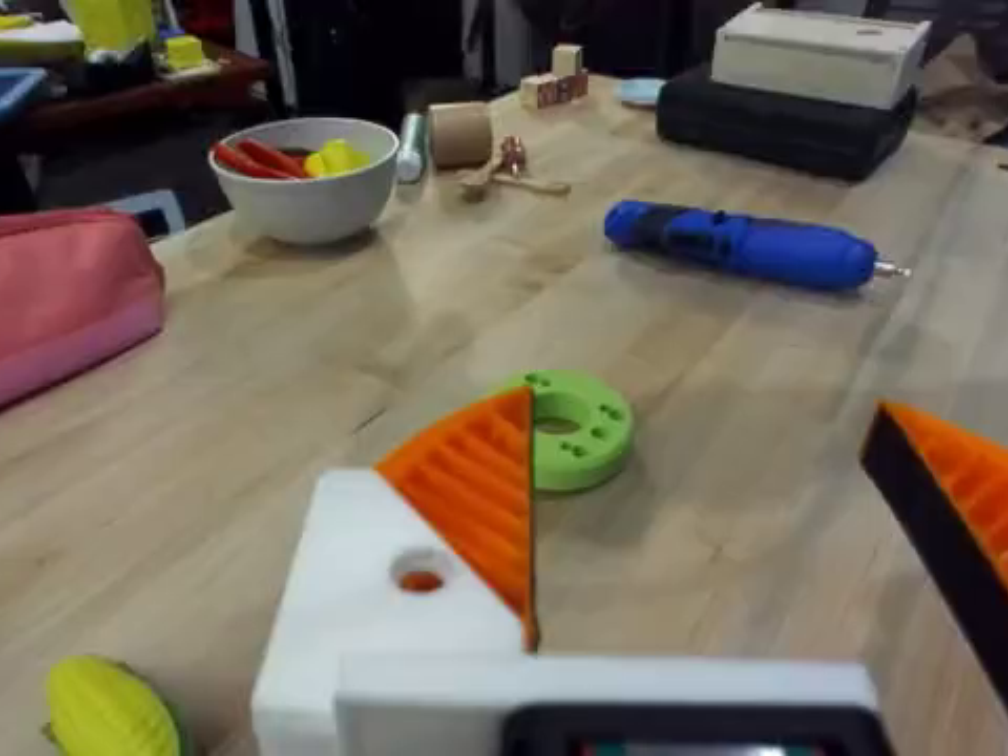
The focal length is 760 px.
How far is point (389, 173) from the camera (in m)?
0.631
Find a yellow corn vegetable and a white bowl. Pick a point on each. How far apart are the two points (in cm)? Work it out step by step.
Yellow corn vegetable: pixel (112, 721), depth ≈ 27.4 cm
White bowl: pixel (313, 211), depth ≈ 59.7 cm
Gap across the image ≈ 25.7 cm
Depth gap = 59.7 - 27.4 = 32.3 cm
Straight-line distance = √(gap across the image² + depth gap²) = √(25.7² + 32.3²) = 41.3 cm
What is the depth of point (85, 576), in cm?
36.6
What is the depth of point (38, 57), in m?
1.391
